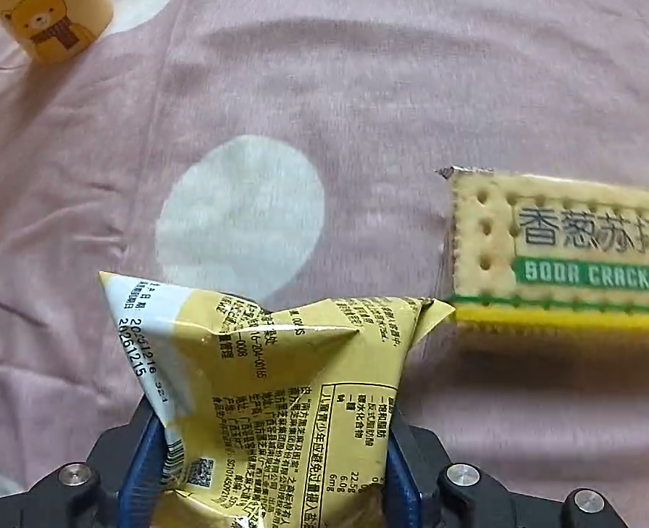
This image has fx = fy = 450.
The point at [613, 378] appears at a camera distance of 4.9 inches.
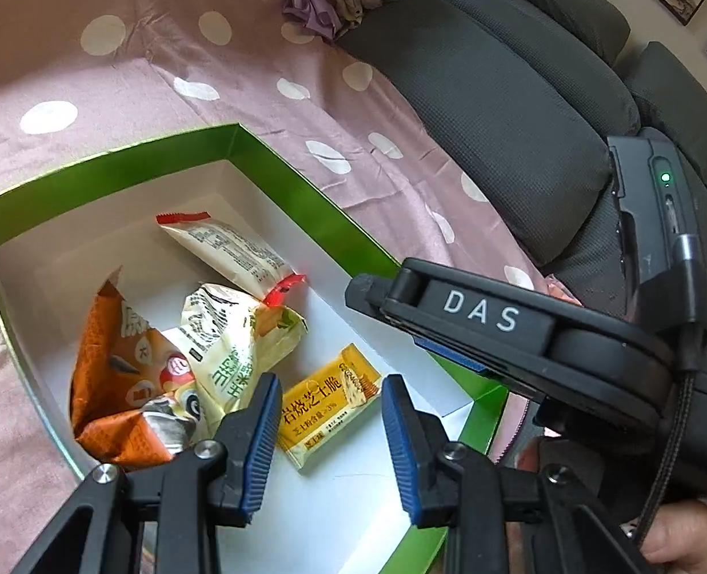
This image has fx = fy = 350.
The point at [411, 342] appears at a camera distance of 9.4 inches.
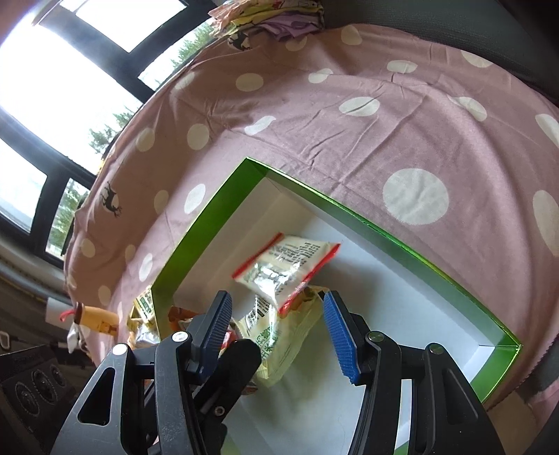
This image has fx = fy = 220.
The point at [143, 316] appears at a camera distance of 11.6 inches.
